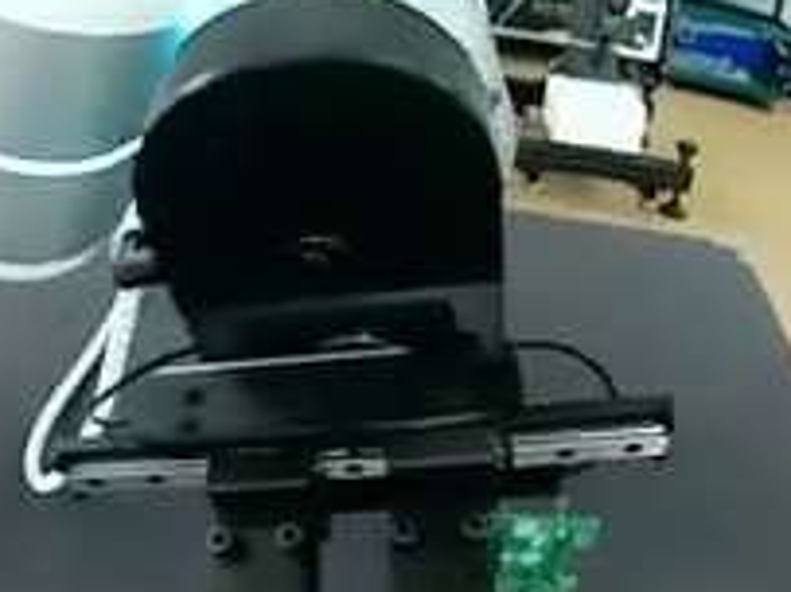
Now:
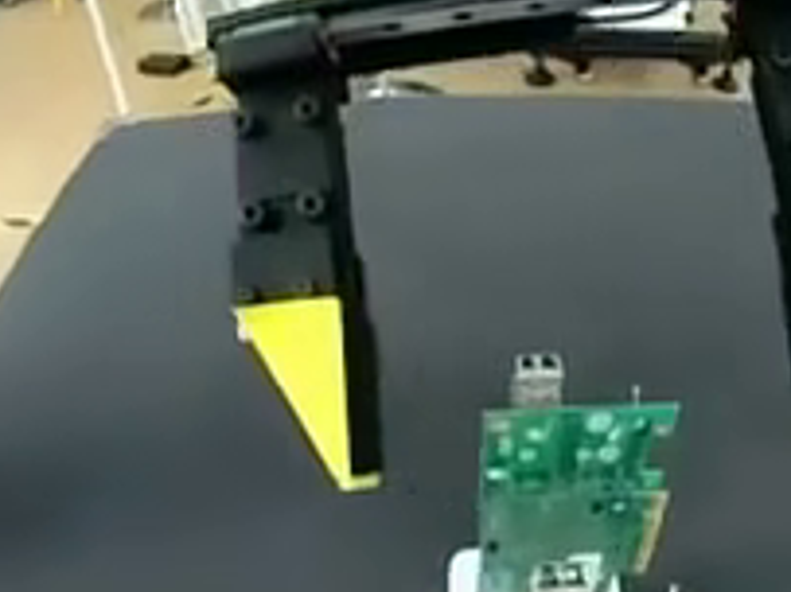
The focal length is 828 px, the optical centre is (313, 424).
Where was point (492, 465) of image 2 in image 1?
hidden
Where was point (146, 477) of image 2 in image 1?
[83, 526]
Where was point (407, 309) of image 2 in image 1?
hidden
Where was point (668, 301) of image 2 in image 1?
hidden
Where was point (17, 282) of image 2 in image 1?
out of view
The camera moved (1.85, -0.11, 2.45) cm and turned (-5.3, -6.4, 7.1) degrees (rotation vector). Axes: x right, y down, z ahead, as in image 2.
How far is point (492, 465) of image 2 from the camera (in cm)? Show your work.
In image 1: hidden, so can't triangulate
Depth by eye ~ 27.3 cm
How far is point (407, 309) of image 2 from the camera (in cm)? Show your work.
In image 1: hidden, so can't triangulate
Depth by eye ~ 51.4 cm
